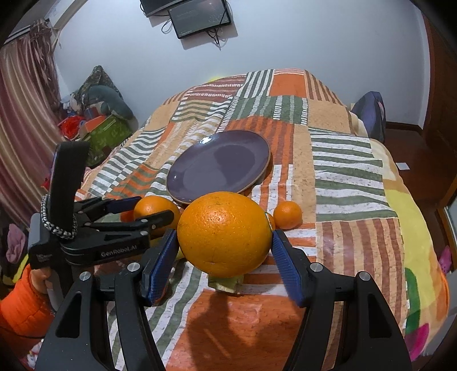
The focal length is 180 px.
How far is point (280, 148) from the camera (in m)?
0.298
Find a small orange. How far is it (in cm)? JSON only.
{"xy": [288, 211], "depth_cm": 18.6}
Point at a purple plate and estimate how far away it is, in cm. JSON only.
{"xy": [227, 160], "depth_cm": 31.6}
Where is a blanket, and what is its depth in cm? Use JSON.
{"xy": [364, 222], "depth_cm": 16.3}
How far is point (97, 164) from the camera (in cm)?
135.7
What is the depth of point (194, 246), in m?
0.102
